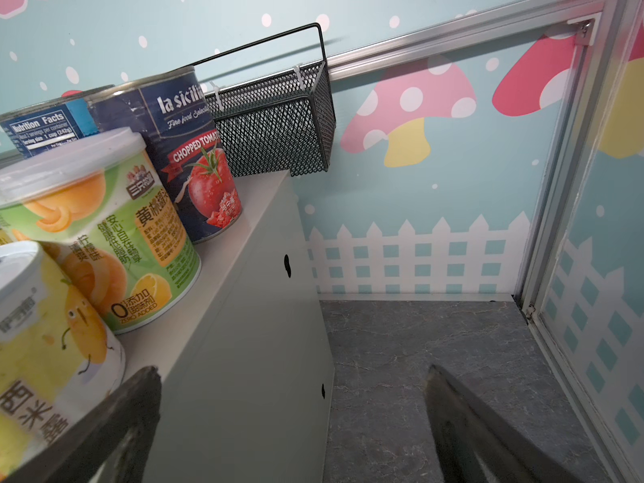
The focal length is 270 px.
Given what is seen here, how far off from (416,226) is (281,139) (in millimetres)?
335

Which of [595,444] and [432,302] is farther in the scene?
[432,302]

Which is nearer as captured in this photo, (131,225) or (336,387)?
(131,225)

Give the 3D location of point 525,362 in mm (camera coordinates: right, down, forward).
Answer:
(307, 172, 459)

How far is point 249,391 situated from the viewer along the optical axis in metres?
0.187

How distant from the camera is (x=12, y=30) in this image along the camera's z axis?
42.8cm

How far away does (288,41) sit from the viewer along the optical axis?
396 mm

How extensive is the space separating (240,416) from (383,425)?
311 millimetres

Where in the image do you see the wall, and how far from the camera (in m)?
[171,29], 0.406 m

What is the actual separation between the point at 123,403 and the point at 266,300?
15.0 cm

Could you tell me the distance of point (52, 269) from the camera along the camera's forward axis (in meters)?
0.096

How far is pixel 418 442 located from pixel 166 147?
449mm

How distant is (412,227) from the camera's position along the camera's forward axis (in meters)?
0.538

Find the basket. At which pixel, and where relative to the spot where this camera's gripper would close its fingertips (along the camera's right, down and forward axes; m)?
[275, 121], offset (-0.039, -0.168, 0.188)

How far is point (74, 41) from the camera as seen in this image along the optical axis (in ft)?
1.408

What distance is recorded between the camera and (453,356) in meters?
0.480

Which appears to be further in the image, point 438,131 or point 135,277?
point 438,131

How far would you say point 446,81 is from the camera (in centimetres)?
40.2

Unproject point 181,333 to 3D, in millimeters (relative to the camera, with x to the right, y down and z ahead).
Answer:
(-73, 44, 134)
